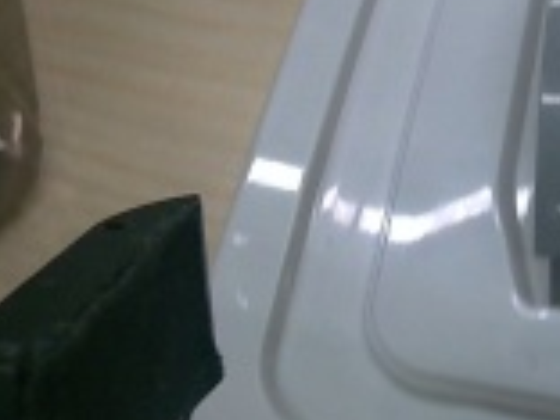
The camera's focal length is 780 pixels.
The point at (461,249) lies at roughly 18.1 centimetres from the camera.
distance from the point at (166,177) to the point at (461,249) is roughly 7.7 centimetres
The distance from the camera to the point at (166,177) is 20.9 centimetres.
